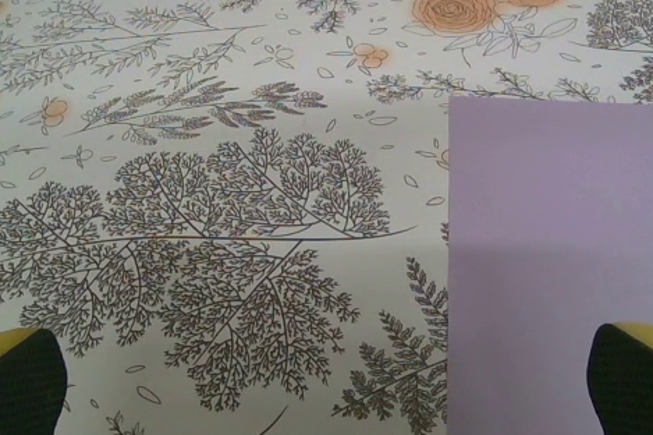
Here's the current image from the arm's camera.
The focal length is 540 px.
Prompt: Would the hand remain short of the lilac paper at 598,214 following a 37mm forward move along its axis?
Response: yes

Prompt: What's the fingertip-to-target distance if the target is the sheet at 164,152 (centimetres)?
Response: 14.7cm from the fingertips.

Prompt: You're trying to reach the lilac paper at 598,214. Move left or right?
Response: Right, I think.

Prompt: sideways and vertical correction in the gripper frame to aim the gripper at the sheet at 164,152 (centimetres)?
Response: Aligning the claw with the sheet at 164,152 in the tool frame takes 6.3cm to the left and 2.5cm down.

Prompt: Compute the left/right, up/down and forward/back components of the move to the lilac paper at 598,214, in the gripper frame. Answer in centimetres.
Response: It's 9.5cm to the right, 2.7cm down and 8.7cm forward.

